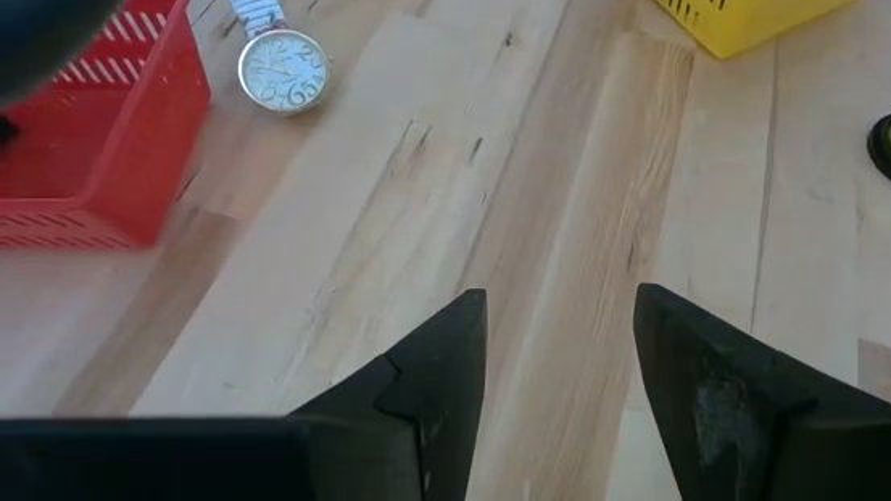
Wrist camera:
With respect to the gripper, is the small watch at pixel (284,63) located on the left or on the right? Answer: left
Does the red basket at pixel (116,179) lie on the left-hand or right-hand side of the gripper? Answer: left
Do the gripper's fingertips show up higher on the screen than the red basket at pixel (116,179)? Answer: no
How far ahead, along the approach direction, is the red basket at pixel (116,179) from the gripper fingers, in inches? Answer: 3.3 inches
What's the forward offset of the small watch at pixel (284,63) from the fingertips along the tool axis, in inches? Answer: 6.4 inches
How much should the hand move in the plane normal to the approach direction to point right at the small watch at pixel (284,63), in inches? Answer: left 4.9 inches / up 1.5 inches
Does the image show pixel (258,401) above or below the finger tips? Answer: below
